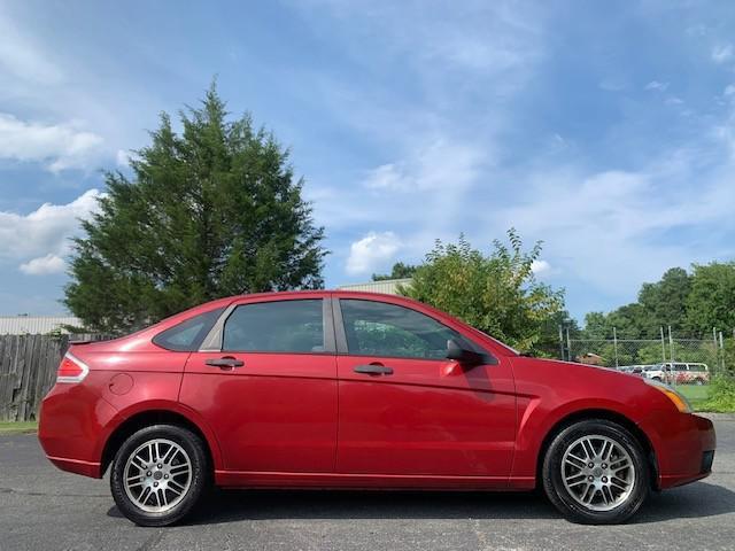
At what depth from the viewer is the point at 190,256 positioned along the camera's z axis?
17422mm

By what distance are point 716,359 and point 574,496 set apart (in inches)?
479

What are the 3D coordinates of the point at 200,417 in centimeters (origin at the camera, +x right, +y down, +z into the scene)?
(-117, 99, 432)

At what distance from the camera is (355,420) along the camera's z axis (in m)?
4.29

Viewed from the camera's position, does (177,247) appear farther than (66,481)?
Yes

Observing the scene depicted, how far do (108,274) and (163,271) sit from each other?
1854 mm

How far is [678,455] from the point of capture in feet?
14.1

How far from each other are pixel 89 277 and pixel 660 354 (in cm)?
1662

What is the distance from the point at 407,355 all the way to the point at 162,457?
6.11 feet

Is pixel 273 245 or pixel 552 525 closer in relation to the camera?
pixel 552 525

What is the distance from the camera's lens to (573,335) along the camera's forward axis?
14.9 m

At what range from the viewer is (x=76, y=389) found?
14.6 ft

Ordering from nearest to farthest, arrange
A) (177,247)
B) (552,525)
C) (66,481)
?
1. (552,525)
2. (66,481)
3. (177,247)

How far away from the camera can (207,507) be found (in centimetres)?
479

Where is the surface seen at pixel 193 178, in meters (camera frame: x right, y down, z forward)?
(-5.11, -2.85, 18.14)

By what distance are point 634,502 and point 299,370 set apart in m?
2.48

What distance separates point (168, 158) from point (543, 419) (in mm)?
16297

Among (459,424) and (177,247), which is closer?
(459,424)

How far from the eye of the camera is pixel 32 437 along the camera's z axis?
9.48m

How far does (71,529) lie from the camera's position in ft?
14.0

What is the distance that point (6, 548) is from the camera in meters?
3.85

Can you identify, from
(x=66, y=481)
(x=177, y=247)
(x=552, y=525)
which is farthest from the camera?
(x=177, y=247)

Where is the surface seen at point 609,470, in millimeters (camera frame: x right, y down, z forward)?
(1668, 1343, 4262)
